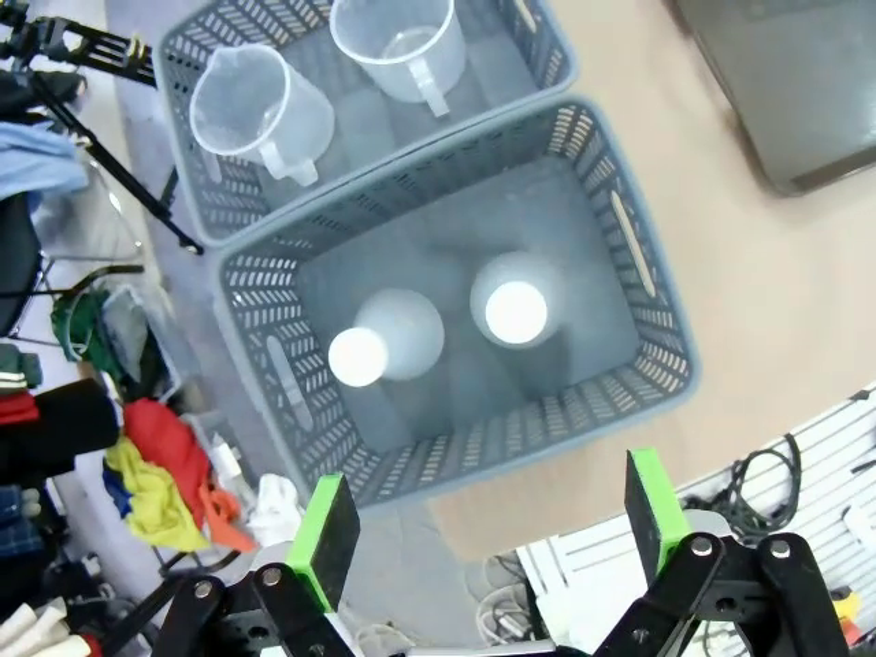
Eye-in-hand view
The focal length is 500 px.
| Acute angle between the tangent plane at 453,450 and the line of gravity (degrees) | 2 |
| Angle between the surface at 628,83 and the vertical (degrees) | 90 |
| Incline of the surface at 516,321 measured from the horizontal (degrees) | 6 |
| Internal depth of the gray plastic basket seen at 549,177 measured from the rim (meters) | 0.12 |
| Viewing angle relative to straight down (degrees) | 11 |
